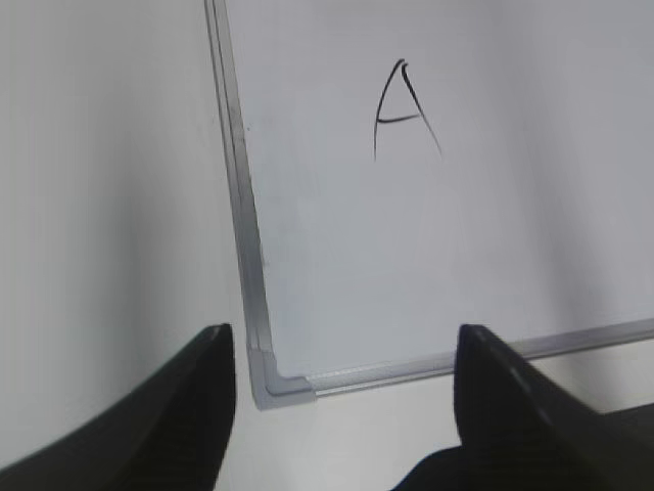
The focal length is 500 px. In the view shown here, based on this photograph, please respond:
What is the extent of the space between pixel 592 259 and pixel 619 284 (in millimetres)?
33

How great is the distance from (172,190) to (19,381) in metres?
0.181

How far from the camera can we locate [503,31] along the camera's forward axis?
50.7cm

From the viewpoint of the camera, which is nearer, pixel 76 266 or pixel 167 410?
pixel 167 410

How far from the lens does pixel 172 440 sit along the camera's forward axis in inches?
3.21

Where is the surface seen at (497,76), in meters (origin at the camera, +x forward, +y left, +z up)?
(0.494, -0.166, 0.149)

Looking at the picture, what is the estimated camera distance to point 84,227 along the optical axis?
16.04 inches

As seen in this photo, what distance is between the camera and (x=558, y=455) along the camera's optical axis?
7.1 cm

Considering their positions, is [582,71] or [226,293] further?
[582,71]

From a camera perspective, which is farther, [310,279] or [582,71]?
[582,71]

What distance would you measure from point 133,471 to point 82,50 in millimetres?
460

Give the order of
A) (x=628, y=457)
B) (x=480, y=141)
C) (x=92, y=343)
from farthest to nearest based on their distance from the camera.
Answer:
(x=480, y=141) → (x=92, y=343) → (x=628, y=457)

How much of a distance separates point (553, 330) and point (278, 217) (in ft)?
0.849

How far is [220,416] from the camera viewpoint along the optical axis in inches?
4.26

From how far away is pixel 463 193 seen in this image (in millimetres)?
459

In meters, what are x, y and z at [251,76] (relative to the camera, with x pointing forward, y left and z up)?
(0.456, 0.068, 0.138)

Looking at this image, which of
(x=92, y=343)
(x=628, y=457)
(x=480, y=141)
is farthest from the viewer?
(x=480, y=141)

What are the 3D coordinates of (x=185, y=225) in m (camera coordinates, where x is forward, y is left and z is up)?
(0.419, 0.118, 0.003)

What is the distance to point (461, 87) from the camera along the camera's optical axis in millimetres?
485

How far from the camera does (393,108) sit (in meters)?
0.469

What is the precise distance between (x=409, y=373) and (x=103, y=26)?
0.401m

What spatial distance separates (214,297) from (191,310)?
0.020 m

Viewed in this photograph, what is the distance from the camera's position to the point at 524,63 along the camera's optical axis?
1.647 feet
